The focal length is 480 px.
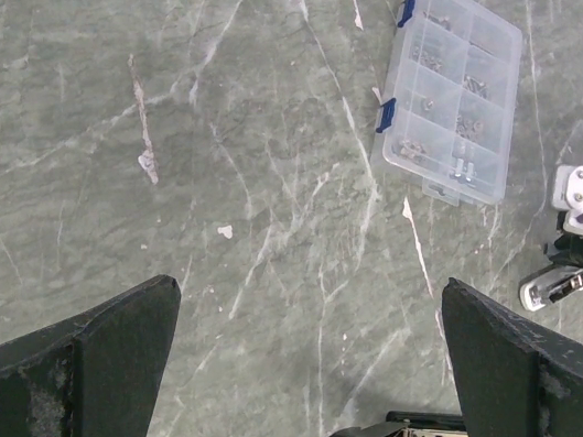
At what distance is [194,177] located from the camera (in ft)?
1.274

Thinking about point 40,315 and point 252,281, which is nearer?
point 40,315

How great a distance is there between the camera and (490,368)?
100 mm

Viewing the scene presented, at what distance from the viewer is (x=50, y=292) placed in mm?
338

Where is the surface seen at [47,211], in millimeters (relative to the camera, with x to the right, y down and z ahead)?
(-170, -4, 347)

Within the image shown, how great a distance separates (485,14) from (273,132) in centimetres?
26.4

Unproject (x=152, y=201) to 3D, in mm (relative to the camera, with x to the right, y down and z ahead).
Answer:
(-105, -13, 373)

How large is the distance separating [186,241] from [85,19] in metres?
0.188

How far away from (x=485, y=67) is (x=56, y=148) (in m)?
0.402

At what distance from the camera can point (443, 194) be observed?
1.547ft

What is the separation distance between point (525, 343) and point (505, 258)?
445 mm

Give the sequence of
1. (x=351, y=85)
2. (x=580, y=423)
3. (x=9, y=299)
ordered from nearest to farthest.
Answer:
(x=580, y=423) → (x=9, y=299) → (x=351, y=85)

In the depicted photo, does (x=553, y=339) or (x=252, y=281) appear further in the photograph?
(x=252, y=281)

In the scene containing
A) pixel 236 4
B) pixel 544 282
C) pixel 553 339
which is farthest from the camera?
pixel 544 282

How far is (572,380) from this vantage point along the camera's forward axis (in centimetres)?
6.9

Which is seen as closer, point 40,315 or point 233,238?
point 40,315

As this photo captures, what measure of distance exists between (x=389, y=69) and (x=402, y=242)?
171mm

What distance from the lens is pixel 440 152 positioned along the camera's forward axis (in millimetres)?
436

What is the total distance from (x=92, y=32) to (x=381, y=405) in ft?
1.273

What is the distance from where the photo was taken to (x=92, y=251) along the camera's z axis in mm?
352

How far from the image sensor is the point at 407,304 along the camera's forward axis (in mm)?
438

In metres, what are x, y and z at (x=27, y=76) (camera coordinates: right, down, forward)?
(-0.190, -0.102, 0.358)

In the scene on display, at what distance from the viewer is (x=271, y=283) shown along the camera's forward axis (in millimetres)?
396
